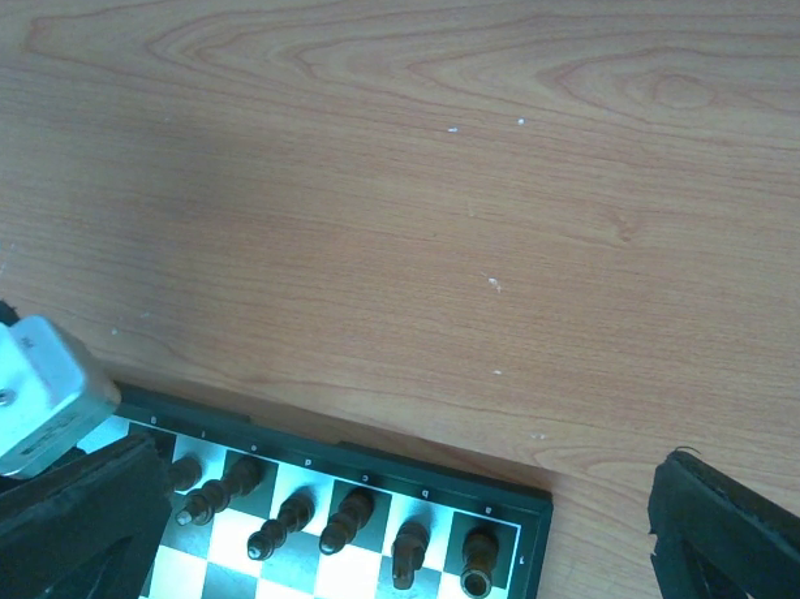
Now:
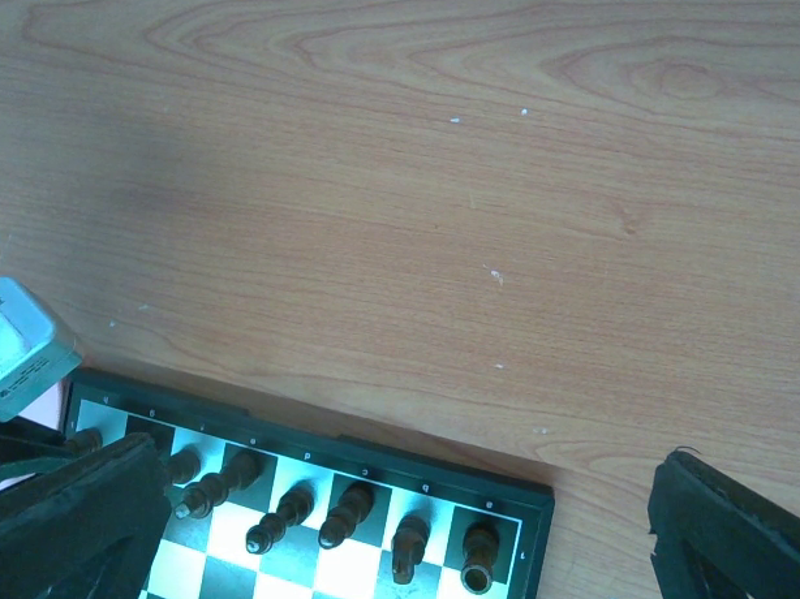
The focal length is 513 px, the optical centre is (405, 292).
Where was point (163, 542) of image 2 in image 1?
[164, 547]
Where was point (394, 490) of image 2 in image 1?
[394, 496]
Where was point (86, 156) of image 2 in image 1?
[88, 166]
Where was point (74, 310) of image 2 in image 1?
[76, 318]
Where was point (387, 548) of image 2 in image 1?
[387, 554]
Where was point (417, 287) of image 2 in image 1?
[416, 294]
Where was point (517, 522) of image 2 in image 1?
[516, 527]
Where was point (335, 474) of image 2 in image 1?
[336, 480]
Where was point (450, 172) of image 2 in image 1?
[448, 181]
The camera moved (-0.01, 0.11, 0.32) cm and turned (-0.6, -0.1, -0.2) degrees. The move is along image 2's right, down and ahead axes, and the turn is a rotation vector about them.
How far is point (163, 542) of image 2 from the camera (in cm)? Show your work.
Same point in image 1: (164, 547)
Lens distortion: small
Without the rotation = (164, 547) rotated by (0.6, 0.1, 0.2) degrees = (165, 539)
Parallax in y = 539 - 542 = -3 px, too small to triangulate
Depth ≈ 28.2 cm
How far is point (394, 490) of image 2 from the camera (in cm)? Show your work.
Same point in image 1: (394, 496)
Lens distortion: small
Without the rotation = (394, 496) rotated by (0.6, 0.1, 0.2) degrees = (394, 490)
Parallax in x = 394 - 394 = 0 px, too small to triangulate
Depth ≈ 25.5 cm
